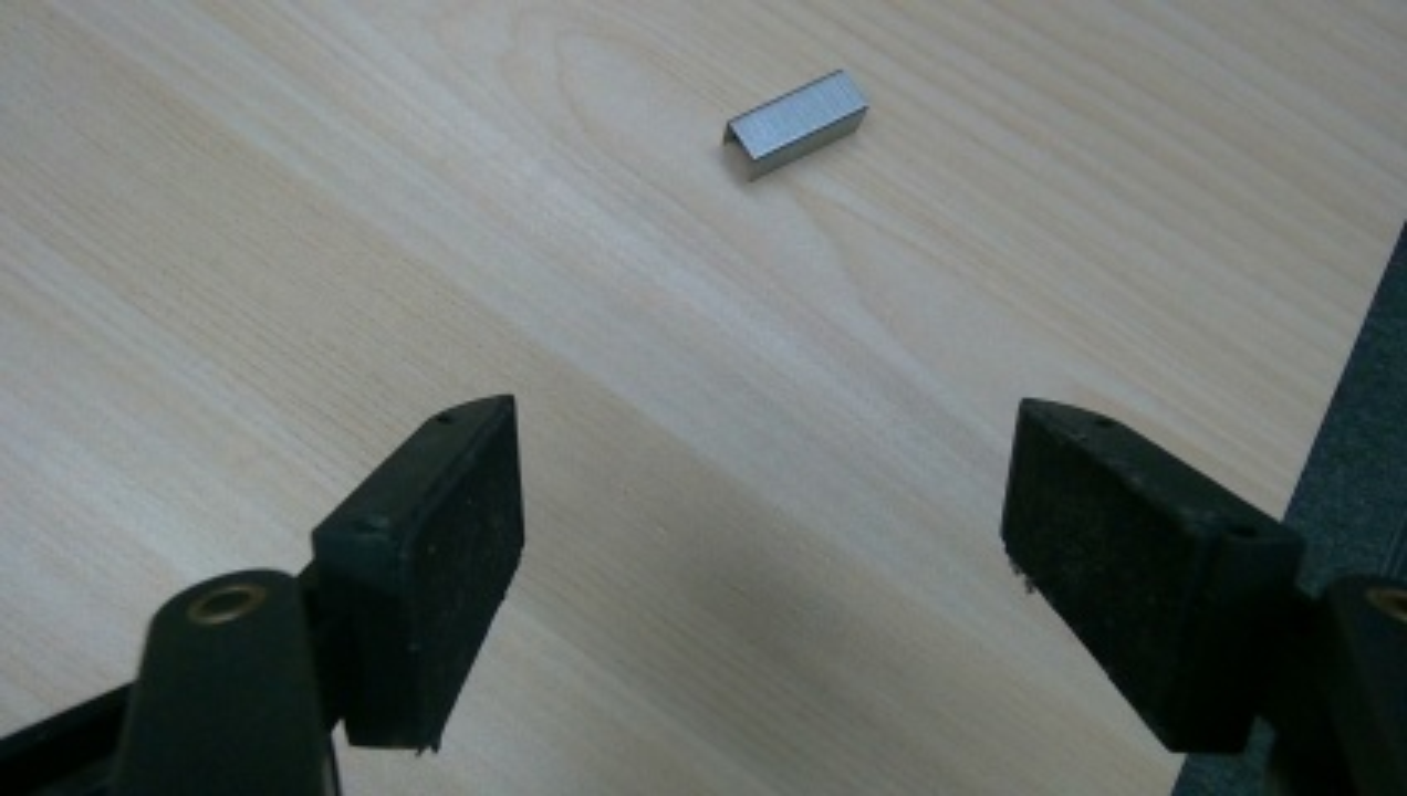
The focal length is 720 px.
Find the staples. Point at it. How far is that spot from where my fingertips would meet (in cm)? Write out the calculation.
Where the fingertips would meet: pixel (758, 453), depth ≈ 11.2 cm
Staples: pixel (798, 121), depth ≈ 17.4 cm
Forward = object depth − fingertip depth = 17.4 − 11.2 = 6.2 cm
Right of the fingertips ≈ 1.5 cm
Down from the fingertips ≈ -7.6 cm
Total distance = √(forward² + right² + down²) = √(6.2² + 1.5² + (-7.6)²) = 9.9 cm
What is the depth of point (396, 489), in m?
0.071
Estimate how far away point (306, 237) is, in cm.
16.5
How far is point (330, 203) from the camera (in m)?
0.168
